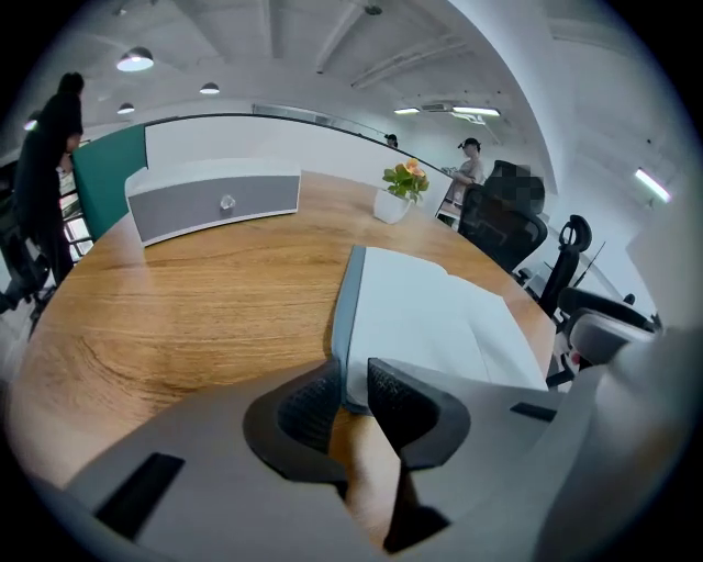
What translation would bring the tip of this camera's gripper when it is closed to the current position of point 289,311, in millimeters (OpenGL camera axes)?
(-62, 26, -29)

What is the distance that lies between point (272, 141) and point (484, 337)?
95.8 cm

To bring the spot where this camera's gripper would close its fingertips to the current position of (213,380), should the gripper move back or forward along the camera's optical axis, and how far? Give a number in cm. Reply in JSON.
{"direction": "back", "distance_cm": 3.0}

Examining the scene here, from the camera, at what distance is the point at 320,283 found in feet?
0.573

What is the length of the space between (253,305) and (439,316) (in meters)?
0.194

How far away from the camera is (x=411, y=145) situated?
438.7 cm

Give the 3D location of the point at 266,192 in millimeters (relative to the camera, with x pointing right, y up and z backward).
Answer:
(-129, 133, -221)

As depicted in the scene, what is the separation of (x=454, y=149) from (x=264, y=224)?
5403 millimetres

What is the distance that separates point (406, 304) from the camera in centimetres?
17.8

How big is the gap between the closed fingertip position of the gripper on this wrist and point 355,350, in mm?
14

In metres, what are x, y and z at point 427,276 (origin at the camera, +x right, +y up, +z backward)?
(0.116, 0.005, -0.238)

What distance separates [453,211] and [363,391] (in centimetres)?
198.0

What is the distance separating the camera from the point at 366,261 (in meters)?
0.221

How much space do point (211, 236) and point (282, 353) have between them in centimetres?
19.1

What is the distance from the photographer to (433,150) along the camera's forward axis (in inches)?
150.67

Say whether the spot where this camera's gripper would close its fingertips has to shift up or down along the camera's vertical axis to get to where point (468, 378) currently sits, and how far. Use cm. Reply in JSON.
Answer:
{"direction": "down", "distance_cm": 3.8}

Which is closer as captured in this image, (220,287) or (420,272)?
(220,287)

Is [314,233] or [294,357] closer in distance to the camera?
[294,357]

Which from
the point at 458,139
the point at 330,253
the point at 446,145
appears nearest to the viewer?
the point at 330,253

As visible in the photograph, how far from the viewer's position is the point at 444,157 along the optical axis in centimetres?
362.5

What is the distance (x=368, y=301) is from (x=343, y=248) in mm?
105

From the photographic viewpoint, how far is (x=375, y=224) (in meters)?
0.357

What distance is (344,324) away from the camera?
14.1cm

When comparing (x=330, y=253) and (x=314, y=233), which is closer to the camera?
(x=330, y=253)

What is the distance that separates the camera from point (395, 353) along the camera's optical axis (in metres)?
0.128

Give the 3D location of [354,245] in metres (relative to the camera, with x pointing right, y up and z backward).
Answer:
(0.005, 0.054, -0.256)

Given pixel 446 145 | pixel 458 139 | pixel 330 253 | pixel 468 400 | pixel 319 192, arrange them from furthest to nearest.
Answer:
pixel 446 145 → pixel 458 139 → pixel 319 192 → pixel 330 253 → pixel 468 400
